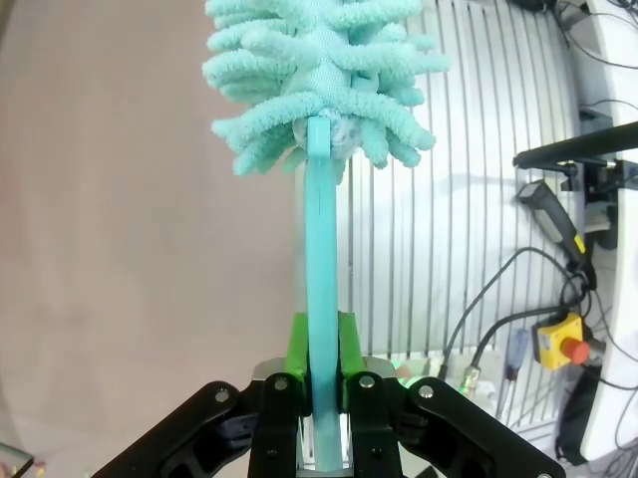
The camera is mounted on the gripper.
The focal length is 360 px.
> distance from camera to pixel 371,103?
About 11.1 cm.
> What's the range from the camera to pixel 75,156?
Looks like 31.5 cm.
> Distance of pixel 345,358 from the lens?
It's about 11.5 cm away.
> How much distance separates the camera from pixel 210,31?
34.0 cm or so.
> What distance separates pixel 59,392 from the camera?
That's 31.0 cm.
